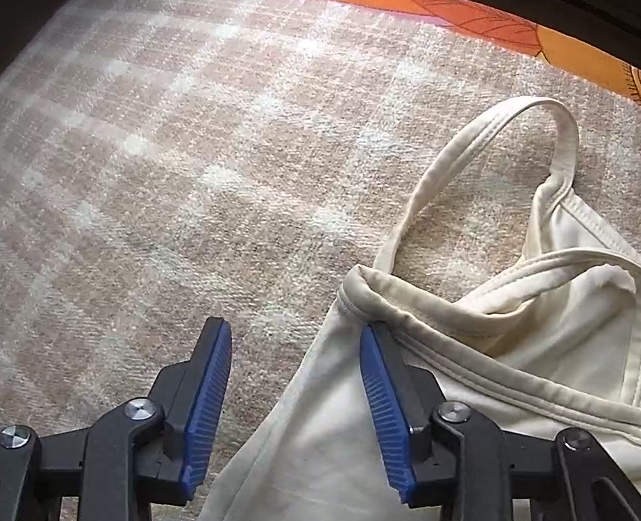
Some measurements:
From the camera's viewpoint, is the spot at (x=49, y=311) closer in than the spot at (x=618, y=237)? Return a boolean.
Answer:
false
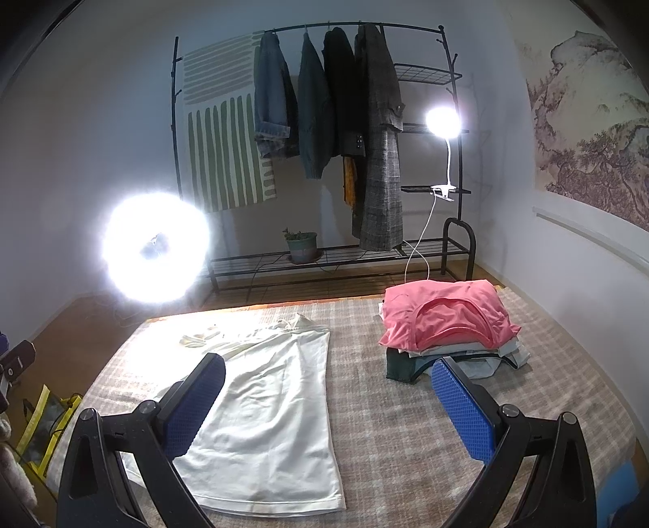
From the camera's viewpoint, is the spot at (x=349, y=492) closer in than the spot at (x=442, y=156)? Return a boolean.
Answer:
true
